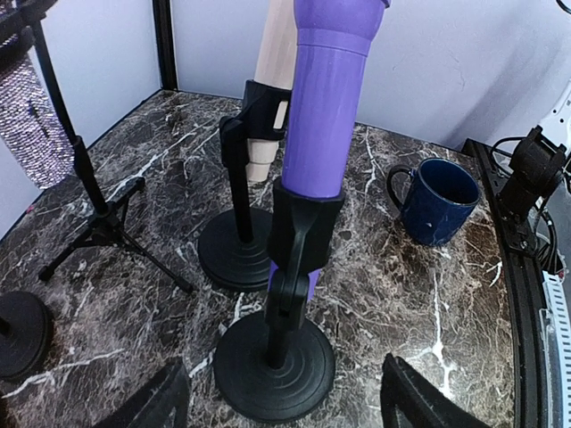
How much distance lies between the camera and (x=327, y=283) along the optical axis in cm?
32.9

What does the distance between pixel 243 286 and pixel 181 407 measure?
9.19 inches

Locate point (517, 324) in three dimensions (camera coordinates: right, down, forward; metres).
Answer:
(0.304, 0.138, 0.289)

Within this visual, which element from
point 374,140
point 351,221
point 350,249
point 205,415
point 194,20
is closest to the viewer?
point 205,415

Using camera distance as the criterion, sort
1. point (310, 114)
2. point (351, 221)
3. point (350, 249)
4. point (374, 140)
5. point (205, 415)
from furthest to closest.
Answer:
1. point (374, 140)
2. point (351, 221)
3. point (350, 249)
4. point (205, 415)
5. point (310, 114)

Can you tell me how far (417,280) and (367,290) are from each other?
68 mm

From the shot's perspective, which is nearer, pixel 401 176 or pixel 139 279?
pixel 139 279

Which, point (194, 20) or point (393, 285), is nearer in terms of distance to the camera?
point (393, 285)

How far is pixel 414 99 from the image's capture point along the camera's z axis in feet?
1.854

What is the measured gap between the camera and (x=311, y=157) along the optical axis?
5.77 inches

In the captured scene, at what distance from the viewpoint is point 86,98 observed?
462mm

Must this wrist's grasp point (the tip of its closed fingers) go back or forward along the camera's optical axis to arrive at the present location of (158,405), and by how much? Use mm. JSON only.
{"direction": "back", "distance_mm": 28}

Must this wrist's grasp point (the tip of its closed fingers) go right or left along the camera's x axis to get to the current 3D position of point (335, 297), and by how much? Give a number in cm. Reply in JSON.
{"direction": "right", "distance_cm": 5.9}

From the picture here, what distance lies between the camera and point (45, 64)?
16.7cm

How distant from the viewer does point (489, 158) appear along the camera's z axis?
533 millimetres

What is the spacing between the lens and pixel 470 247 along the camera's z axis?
371 mm

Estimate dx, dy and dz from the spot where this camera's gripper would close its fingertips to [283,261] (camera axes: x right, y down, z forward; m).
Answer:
(0.000, -0.030, 0.064)

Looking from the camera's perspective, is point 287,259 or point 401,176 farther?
point 401,176

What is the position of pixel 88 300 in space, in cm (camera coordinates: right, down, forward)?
(-21.3, 9.6, 29.0)

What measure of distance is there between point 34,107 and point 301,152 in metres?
0.152

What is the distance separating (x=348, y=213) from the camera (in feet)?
1.321

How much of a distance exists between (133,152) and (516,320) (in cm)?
62.7

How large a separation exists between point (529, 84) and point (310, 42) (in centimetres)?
63.1

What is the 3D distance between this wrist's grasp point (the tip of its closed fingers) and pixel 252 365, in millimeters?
177

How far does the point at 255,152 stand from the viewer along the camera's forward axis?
0.857ft

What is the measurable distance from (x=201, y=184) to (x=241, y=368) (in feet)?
0.871

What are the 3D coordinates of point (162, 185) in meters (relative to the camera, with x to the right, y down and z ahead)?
(-0.166, -0.042, 0.420)
